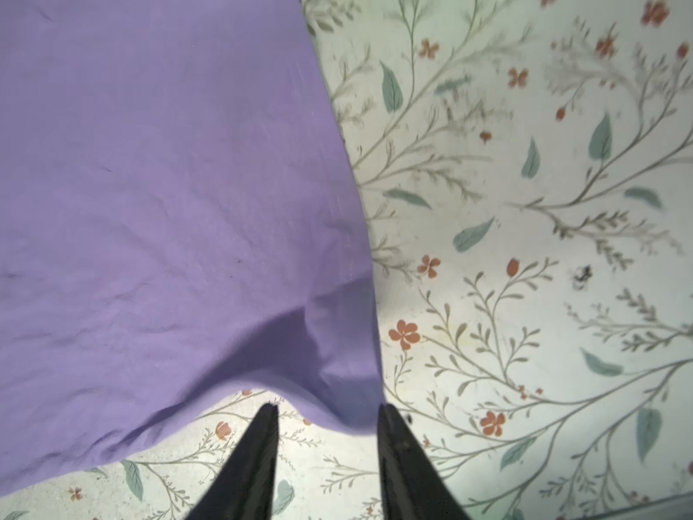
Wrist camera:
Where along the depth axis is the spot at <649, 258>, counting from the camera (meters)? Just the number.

0.200

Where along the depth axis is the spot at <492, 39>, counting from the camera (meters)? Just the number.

0.202

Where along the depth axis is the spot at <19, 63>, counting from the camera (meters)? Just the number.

0.207

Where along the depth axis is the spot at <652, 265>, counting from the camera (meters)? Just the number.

0.200

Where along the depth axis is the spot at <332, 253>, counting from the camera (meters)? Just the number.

0.204

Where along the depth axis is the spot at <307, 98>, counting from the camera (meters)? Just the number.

0.205

